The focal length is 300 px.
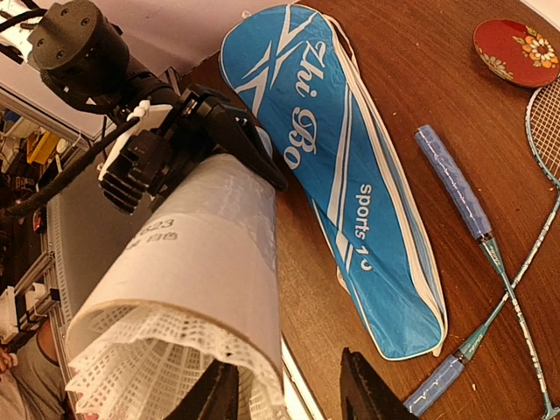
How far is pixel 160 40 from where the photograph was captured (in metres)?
0.544

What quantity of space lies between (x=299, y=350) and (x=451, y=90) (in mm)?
423

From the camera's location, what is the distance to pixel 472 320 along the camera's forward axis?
28.7 cm

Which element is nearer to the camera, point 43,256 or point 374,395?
point 374,395

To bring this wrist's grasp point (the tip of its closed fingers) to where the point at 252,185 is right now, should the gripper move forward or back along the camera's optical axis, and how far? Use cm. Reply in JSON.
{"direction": "forward", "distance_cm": 8.4}

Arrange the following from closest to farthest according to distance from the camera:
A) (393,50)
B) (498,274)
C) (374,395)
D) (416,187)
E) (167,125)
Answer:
(374,395)
(167,125)
(498,274)
(416,187)
(393,50)

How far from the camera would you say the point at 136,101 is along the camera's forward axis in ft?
0.675

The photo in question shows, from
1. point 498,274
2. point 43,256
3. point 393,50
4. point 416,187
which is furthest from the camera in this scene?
point 43,256

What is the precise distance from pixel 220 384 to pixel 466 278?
331 mm

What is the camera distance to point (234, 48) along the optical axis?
0.525 meters

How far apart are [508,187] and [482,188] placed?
0.129ft

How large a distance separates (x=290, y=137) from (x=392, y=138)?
14.5cm

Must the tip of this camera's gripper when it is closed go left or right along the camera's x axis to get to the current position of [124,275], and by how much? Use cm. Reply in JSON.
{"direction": "left", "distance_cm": 4.3}

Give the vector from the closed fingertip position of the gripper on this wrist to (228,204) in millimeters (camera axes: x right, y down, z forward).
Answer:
(-25, -56, 34)

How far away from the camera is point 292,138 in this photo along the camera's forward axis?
419 millimetres

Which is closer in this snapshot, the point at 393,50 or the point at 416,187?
the point at 416,187

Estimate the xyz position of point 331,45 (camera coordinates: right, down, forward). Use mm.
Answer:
(77, -267, 436)

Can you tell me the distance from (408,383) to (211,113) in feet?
1.159

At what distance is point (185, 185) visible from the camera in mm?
149

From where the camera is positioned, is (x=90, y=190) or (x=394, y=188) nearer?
(x=394, y=188)

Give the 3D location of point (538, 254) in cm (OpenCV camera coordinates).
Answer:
(31.7, 5.7, 27.3)

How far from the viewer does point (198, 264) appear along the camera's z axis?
77mm

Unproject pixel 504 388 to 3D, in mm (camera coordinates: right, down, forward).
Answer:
(267, 219, 244)

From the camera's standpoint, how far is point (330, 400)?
0.318 m

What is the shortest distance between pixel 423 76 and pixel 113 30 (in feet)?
1.360

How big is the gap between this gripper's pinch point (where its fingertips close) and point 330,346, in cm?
27.8

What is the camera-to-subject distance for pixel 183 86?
1.881ft
